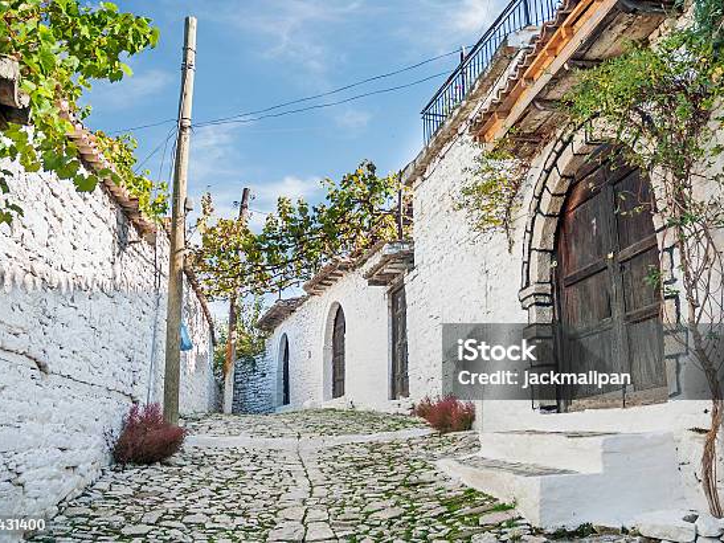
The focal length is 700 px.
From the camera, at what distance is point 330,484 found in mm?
6648

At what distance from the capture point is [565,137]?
21.4 ft

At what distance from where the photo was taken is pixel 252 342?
2354 cm

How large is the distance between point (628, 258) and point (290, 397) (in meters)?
15.5

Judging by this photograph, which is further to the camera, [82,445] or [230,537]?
[82,445]

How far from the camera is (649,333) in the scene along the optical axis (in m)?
5.62

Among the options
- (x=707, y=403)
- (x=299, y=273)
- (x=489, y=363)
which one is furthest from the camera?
(x=299, y=273)

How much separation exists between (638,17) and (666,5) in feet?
0.62

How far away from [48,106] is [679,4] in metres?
4.00

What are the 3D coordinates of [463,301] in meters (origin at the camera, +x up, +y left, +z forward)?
(-0.40, -1.36, 9.34)

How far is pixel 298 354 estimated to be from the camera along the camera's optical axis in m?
19.6

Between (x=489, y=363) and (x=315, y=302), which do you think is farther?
(x=315, y=302)

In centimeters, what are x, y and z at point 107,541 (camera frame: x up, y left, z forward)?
(-182, 172, 477)

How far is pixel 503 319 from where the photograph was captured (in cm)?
797

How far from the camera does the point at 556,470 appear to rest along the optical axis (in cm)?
490

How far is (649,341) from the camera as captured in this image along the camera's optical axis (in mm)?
5621

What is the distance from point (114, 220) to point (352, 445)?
12.9ft

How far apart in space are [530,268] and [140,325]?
4565 mm

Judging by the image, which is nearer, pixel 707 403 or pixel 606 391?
pixel 707 403

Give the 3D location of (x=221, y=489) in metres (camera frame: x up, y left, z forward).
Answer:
(-2.02, 1.30, 6.53)

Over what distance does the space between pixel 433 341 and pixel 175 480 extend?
16.2 feet

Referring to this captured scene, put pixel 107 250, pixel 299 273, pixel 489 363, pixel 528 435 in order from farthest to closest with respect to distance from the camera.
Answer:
pixel 299 273, pixel 489 363, pixel 107 250, pixel 528 435

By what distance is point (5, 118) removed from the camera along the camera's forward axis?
10.2 feet
